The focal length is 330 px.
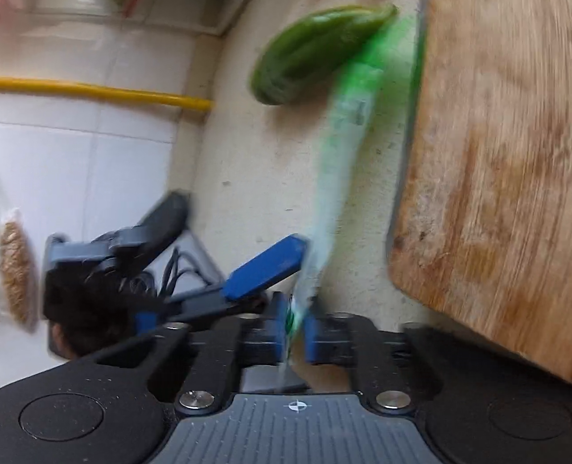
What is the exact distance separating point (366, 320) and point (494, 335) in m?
0.04

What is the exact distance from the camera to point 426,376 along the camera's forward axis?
64mm

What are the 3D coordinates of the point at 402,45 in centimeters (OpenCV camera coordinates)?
(5.5, -8.9, 13.4)

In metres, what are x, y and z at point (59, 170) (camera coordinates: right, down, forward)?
(-0.359, -0.095, 0.433)

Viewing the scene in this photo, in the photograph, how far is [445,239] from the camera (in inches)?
3.57

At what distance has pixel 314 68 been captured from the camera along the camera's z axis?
16.9 cm

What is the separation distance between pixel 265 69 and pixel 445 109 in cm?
13.7

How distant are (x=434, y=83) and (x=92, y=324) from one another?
0.21 meters

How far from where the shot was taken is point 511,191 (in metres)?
0.07

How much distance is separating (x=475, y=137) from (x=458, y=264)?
3.7 cm

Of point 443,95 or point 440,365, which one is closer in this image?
point 440,365

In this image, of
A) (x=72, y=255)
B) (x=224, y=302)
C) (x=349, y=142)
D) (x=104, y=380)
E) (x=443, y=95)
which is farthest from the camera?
(x=224, y=302)

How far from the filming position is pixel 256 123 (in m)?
0.29

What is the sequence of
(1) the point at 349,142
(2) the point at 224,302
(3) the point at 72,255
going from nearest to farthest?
(3) the point at 72,255 → (1) the point at 349,142 → (2) the point at 224,302

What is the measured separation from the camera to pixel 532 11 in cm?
5.8

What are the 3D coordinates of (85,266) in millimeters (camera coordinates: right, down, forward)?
(-94, 17, 135)

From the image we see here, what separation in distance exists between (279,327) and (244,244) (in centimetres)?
19.3

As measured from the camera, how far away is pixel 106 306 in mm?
161

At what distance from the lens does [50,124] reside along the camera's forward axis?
0.41 meters

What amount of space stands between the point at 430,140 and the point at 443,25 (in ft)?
0.14

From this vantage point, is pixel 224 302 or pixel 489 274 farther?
pixel 224 302

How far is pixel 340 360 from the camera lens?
0.09m

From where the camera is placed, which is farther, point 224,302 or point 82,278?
point 224,302
